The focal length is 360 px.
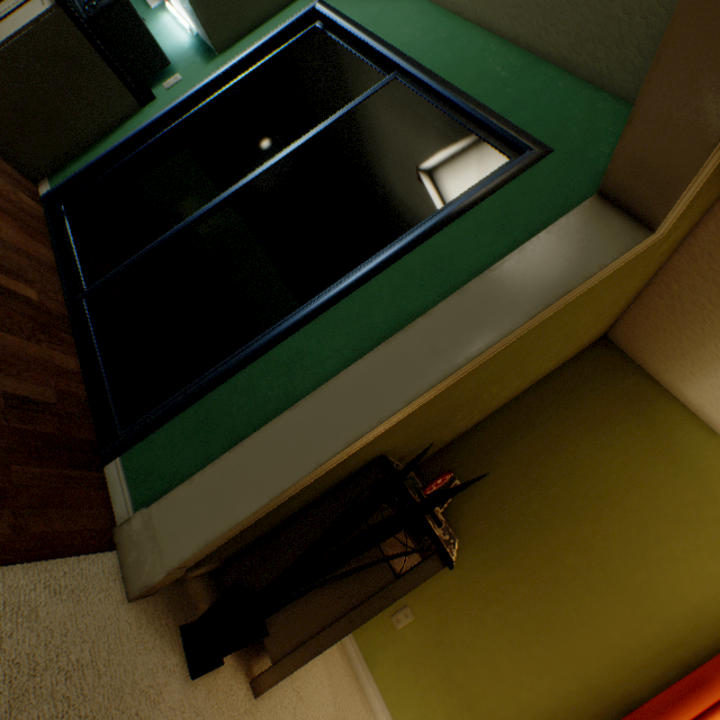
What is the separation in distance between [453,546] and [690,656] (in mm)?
1311

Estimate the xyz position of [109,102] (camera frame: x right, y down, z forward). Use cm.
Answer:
(-157, -161, 225)

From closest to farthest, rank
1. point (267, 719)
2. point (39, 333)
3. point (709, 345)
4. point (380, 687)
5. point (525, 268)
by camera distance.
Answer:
point (525, 268)
point (267, 719)
point (39, 333)
point (709, 345)
point (380, 687)

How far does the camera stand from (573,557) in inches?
80.0

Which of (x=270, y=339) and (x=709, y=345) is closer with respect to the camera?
(x=270, y=339)

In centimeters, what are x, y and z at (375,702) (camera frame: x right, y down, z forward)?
(9, 193, 203)

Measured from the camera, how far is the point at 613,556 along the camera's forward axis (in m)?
1.99

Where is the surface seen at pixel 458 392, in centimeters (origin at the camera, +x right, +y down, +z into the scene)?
(41, 13, 149)

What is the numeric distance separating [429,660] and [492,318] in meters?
2.01

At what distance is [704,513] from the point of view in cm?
195

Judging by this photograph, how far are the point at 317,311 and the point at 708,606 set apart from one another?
2.44 m

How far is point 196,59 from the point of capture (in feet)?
7.91

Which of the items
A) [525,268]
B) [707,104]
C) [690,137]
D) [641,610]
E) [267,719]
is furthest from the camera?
[641,610]

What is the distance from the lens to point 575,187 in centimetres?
133

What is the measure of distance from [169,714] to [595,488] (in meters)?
2.24

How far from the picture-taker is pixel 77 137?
2.30 m

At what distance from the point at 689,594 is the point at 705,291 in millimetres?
1541

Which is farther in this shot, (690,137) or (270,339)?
(270,339)

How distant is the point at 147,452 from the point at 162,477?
130mm

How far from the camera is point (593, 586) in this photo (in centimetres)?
196

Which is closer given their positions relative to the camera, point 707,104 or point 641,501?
point 707,104

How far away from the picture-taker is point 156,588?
1240mm

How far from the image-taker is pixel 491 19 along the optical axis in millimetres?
1700
